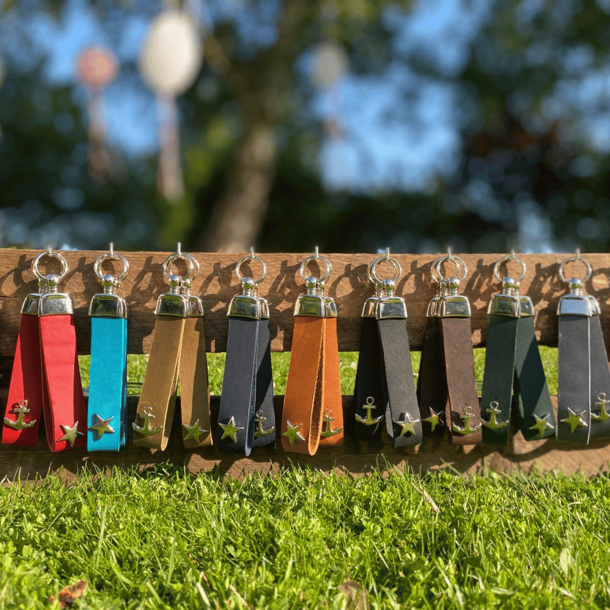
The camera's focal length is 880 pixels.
**The brown leather keychain at (x=313, y=371) from the tan leather keychain at (x=173, y=366), distance?
a. 0.050 metres
b. 0.086 metres
c. 0.147 metres**
b

**What is the distance between the black leather keychain at (x=247, y=372) and the grey leather keychain at (x=387, y=368), measured point to point?
a. 0.087 metres
b. 0.057 metres**
a

**In this picture, how far from the camera is the surface at (x=486, y=273)?
a. 0.324 metres
b. 0.593 metres**
b

**Range to the leather strap loop at (x=61, y=384)?
a. 1.137 metres
b. 0.527 metres**
b

**I need to know: is the brown leather keychain at (x=313, y=371) over 0.3 metres from the camera?
a. Yes
b. No**
a

**Estimate the camera's range to the grey leather keychain at (x=387, y=368).
a. 0.548 metres
b. 0.895 metres**
a

